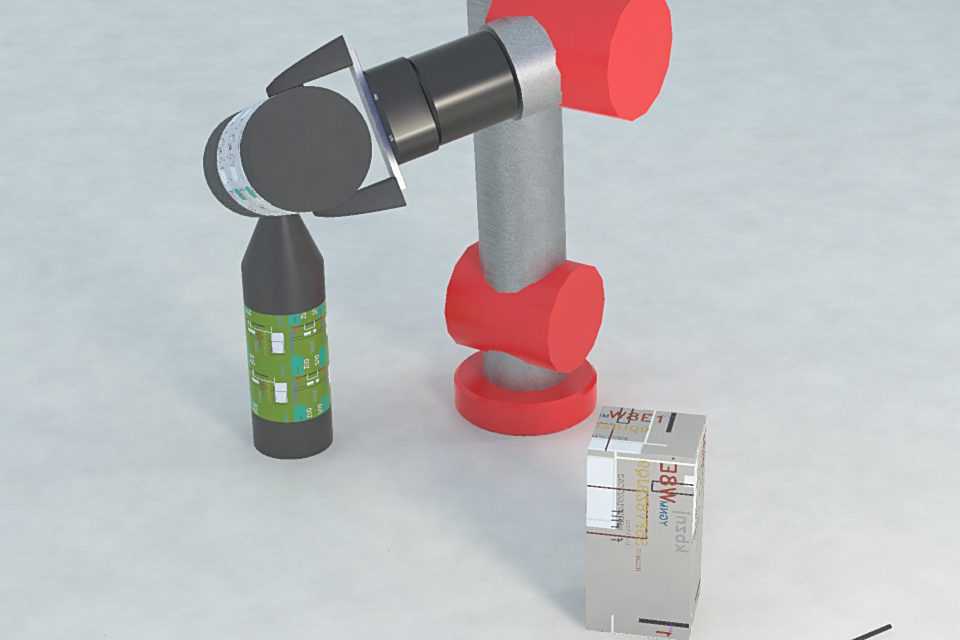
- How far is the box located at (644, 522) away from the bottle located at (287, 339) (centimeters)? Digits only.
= 43
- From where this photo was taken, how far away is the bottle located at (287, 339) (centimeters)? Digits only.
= 186
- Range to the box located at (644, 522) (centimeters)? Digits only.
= 159
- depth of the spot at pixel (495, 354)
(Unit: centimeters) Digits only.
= 195
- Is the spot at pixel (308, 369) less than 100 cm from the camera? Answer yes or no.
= no
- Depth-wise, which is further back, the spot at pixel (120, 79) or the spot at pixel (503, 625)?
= spot at pixel (120, 79)
